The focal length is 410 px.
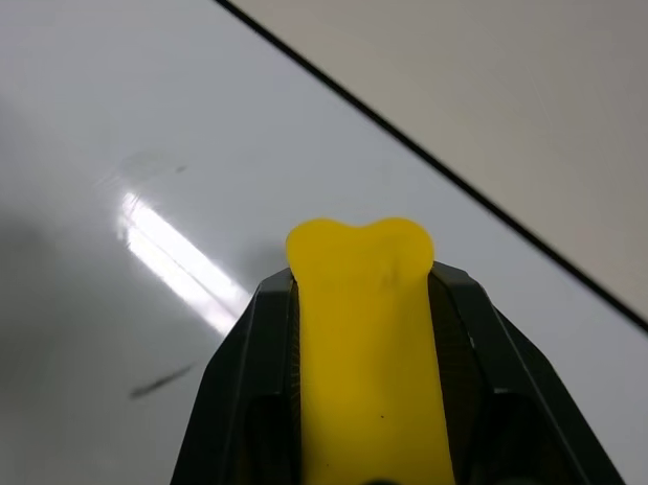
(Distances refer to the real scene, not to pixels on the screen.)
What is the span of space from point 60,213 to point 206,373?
0.097 meters

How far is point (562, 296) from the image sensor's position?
0.140 m

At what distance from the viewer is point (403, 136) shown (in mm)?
158

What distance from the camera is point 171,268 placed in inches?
5.05

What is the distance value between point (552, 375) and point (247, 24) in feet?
0.554

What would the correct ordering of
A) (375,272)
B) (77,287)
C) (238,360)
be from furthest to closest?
(77,287) > (375,272) > (238,360)

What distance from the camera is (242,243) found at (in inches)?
5.29

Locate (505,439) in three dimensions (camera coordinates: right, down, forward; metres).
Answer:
(0.028, 0.030, 0.063)

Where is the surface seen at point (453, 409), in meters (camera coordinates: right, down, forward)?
(0.022, 0.028, 0.070)

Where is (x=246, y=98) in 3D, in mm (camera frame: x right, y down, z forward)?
(-29, -55, 156)

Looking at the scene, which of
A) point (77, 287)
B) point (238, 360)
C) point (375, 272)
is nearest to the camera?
point (238, 360)

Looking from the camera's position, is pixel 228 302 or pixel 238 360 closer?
pixel 238 360

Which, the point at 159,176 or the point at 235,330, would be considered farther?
the point at 159,176

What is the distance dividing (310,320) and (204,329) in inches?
2.08

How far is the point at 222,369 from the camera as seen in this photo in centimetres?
6.5

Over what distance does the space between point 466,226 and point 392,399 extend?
0.281 feet

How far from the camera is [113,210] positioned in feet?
0.436

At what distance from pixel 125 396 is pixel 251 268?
0.051 metres

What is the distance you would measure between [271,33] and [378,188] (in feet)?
0.271

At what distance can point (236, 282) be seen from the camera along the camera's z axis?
129 mm

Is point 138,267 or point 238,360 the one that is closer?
point 238,360

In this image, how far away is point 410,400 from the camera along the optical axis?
0.249 ft

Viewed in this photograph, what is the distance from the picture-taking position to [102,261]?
12.6cm
